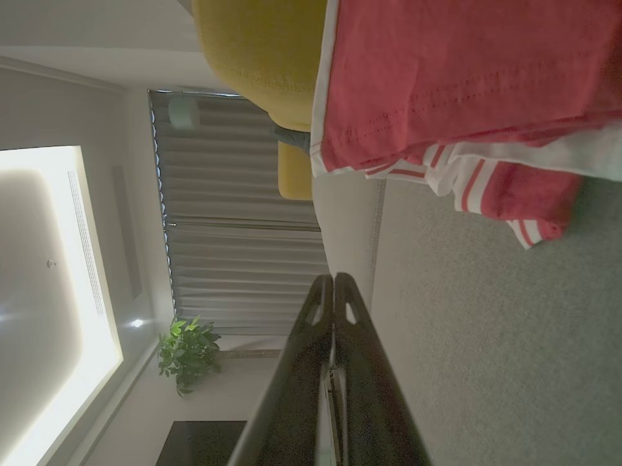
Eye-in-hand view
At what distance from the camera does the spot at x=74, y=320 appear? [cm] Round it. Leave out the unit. 283
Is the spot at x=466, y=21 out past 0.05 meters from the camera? Yes
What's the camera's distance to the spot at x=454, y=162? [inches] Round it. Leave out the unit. 8
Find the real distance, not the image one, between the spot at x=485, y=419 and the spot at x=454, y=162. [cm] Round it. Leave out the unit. 15
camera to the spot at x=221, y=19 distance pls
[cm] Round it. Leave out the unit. 50
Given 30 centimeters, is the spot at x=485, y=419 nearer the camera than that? Yes
